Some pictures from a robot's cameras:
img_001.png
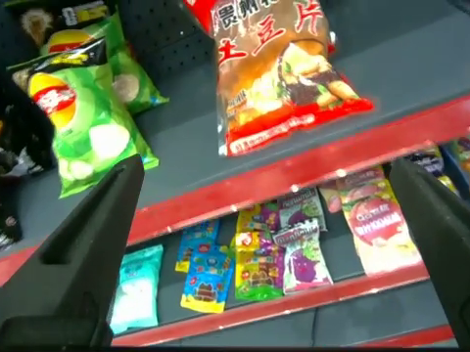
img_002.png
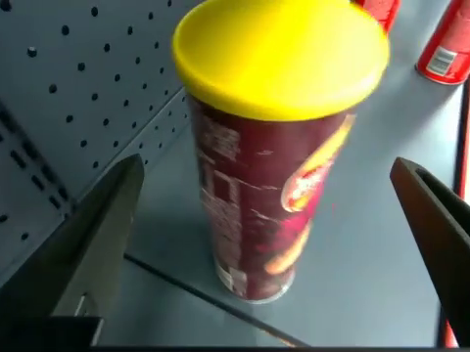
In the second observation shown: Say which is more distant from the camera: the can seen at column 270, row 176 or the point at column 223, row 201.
the point at column 223, row 201
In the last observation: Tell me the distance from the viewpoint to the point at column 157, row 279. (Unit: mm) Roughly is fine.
268 mm
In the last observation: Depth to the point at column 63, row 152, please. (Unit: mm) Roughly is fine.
232 mm
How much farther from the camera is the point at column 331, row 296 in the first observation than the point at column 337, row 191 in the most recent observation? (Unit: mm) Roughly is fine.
360 mm
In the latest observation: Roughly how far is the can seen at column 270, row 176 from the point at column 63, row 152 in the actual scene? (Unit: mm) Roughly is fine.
175 mm
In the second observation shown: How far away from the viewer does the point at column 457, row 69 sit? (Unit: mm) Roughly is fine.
406 mm
